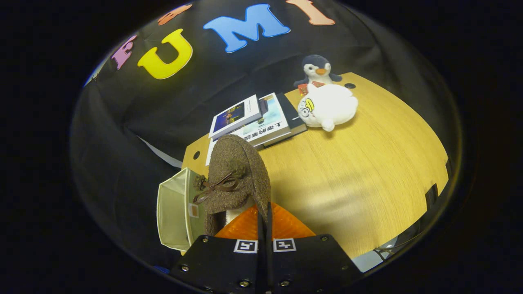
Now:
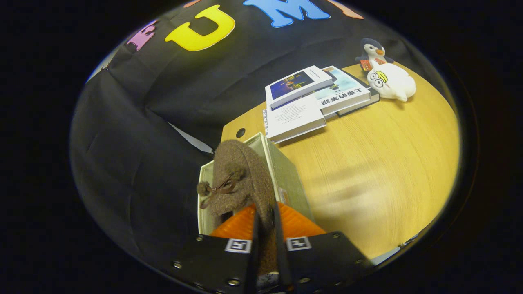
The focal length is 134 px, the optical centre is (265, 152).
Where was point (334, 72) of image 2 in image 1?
[270, 102]
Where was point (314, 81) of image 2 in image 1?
[245, 116]
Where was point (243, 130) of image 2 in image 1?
[198, 152]
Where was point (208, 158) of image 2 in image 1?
[174, 172]
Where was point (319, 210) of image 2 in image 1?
hidden
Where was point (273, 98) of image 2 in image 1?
[214, 130]
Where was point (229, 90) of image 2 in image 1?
[189, 115]
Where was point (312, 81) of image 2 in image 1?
[244, 115]
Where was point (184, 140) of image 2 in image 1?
[156, 156]
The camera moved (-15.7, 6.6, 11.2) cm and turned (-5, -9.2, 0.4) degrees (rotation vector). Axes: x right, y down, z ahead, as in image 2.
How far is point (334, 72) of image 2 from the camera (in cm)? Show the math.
In image 1: (270, 102)
Lens distortion: too large to triangulate
Depth by eye ≈ 35.9 cm
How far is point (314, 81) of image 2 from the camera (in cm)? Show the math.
In image 1: (245, 116)
Lens distortion: too large to triangulate
Depth by eye ≈ 35.0 cm
